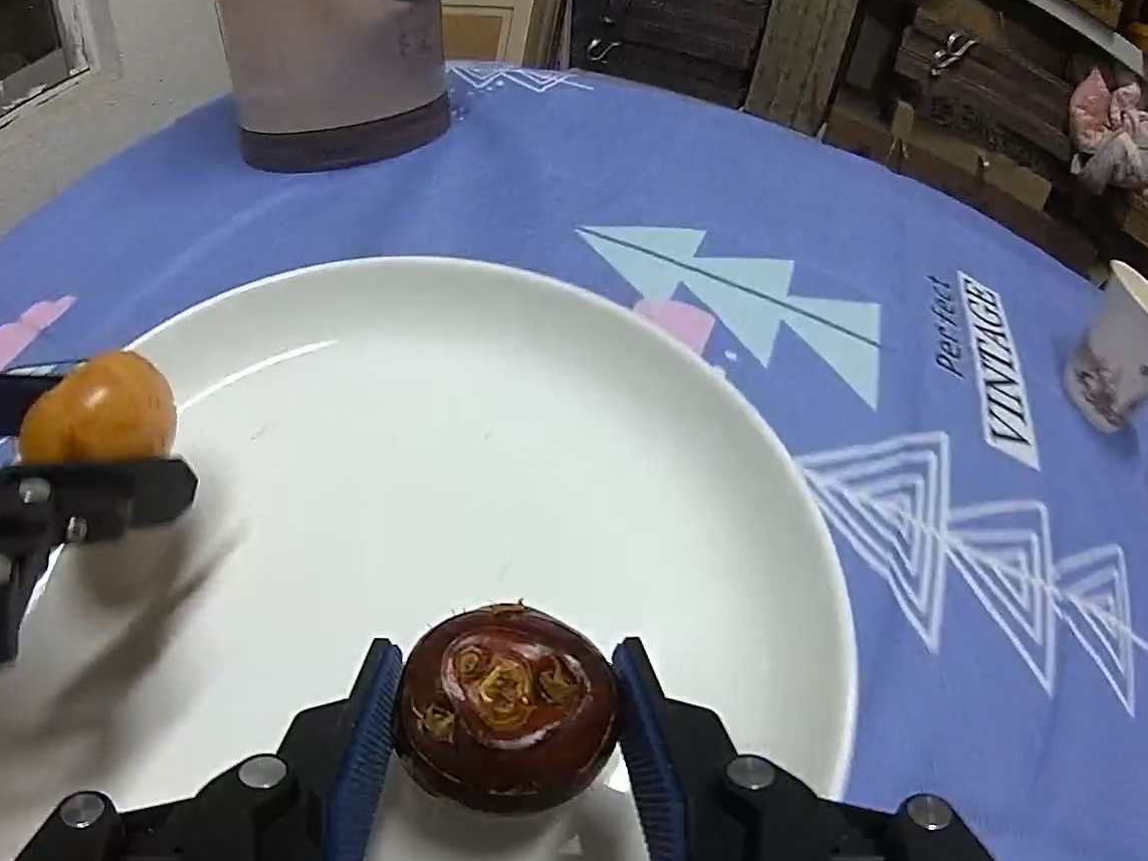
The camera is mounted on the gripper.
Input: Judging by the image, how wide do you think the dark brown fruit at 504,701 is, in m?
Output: 0.039 metres
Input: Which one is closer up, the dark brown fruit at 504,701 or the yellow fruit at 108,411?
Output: the dark brown fruit
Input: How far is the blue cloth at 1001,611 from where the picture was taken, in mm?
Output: 170 millimetres
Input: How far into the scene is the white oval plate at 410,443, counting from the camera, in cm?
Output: 20.0 centimetres
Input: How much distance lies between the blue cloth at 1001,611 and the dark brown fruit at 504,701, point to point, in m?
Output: 0.196 metres
